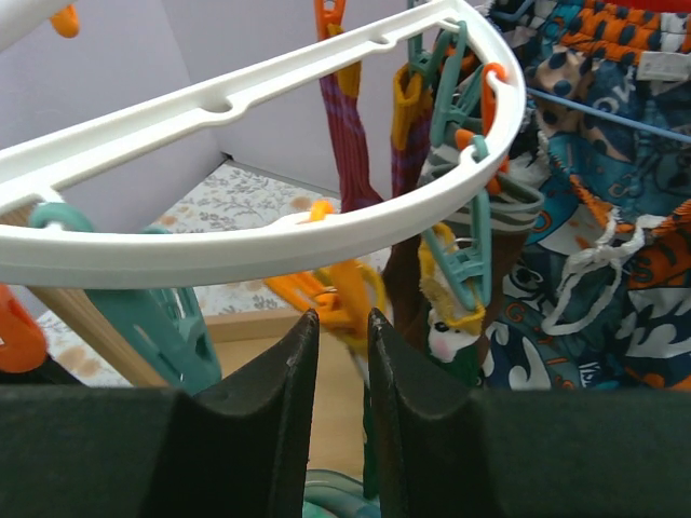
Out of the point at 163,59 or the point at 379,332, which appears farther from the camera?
the point at 163,59

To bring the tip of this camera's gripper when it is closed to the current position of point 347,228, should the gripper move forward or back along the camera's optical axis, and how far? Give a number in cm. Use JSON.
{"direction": "back", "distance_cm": 3.7}

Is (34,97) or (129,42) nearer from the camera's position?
(34,97)

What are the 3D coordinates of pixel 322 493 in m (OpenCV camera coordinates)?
(-0.023, 0.223, 0.408)

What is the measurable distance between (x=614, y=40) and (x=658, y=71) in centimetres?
3.2

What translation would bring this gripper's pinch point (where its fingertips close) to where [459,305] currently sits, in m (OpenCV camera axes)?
(0.053, 0.000, 0.043)

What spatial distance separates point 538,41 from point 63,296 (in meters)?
0.39

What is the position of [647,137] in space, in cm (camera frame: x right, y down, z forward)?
(19.5, -8.2, 27.1)

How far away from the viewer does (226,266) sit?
10.2 cm

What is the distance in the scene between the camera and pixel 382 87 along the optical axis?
0.64m

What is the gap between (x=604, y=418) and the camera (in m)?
0.03

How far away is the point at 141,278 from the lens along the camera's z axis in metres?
0.10

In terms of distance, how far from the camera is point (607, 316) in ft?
1.17

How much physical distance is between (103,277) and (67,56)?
0.73 metres

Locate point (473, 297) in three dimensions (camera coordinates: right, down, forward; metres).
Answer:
(0.057, 0.015, 0.191)

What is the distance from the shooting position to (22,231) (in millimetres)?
87

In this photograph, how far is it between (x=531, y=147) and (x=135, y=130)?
0.26 meters

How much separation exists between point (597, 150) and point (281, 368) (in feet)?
0.95

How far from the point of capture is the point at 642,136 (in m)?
0.27

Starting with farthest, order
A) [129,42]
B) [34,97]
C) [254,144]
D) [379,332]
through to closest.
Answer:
[254,144] → [129,42] → [34,97] → [379,332]

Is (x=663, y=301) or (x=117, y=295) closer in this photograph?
(x=117, y=295)

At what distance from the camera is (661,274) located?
0.31 m

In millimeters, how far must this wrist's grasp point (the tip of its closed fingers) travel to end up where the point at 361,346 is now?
22

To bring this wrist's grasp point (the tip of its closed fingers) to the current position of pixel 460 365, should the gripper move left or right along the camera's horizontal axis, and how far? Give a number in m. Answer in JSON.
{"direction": "right", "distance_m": 0.060}

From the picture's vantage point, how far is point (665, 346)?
28.1 centimetres

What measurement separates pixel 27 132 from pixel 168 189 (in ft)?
0.91

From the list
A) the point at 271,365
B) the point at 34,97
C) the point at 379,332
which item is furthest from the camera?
the point at 34,97
